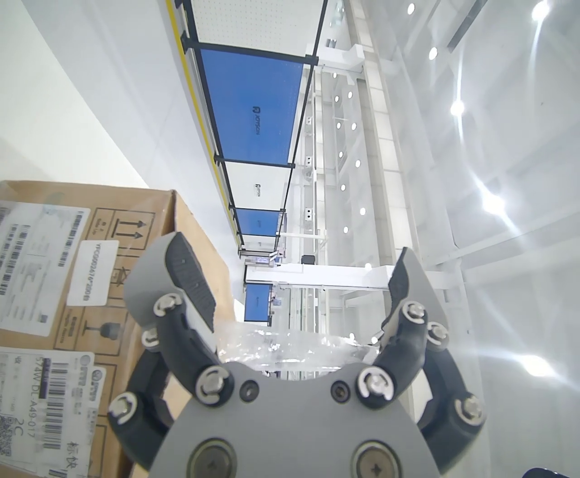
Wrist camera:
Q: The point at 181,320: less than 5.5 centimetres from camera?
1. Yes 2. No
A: 2.
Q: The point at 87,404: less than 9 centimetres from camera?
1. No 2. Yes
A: 1.
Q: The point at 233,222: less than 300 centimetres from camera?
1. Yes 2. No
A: 2.
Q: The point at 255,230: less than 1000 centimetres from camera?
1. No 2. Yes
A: 2.
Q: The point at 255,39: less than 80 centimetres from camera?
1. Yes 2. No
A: 2.
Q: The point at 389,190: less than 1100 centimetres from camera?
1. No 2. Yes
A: 2.
